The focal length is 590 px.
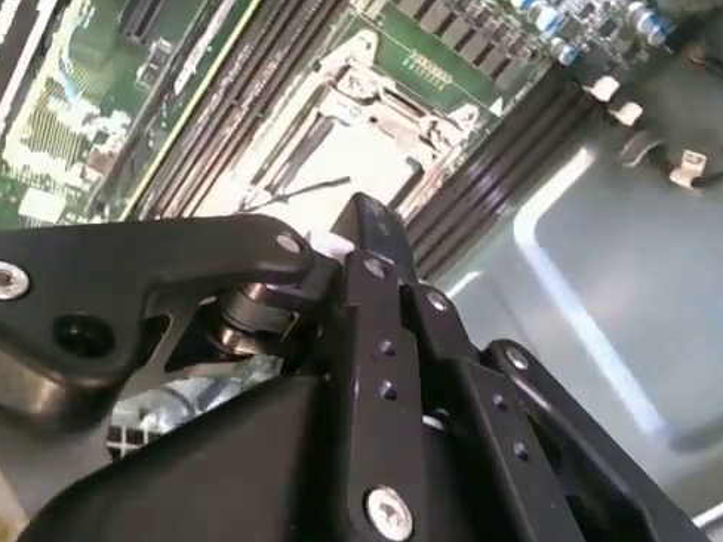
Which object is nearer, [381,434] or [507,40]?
[381,434]

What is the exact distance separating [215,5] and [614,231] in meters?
0.18

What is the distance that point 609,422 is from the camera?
22.3 centimetres

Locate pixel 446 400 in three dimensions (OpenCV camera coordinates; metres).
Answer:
(0.013, 0.020, 0.093)

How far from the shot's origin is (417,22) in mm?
201

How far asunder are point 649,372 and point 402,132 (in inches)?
5.08

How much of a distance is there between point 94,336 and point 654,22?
22.8cm

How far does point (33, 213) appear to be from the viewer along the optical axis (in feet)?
0.70

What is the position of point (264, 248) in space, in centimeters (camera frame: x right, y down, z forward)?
(-1.7, -0.4, 10.3)

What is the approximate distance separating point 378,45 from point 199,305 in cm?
14.2

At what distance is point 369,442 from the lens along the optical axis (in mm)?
70

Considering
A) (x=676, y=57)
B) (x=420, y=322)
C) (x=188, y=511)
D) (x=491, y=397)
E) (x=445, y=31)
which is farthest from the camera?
(x=676, y=57)

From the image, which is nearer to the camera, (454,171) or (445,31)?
(445,31)

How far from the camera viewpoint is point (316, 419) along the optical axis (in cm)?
7.9

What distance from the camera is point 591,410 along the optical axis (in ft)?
0.75

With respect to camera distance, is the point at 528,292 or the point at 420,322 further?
the point at 528,292

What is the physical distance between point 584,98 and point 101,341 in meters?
0.21

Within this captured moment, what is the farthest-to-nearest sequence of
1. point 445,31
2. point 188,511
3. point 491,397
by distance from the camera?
point 445,31
point 491,397
point 188,511

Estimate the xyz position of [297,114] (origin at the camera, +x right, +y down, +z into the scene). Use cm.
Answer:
(-2.4, -5.7, 21.2)

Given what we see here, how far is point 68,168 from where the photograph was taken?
0.20m

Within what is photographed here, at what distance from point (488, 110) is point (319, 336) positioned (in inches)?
6.49

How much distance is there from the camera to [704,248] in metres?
0.22

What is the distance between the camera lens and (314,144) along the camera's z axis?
219 millimetres
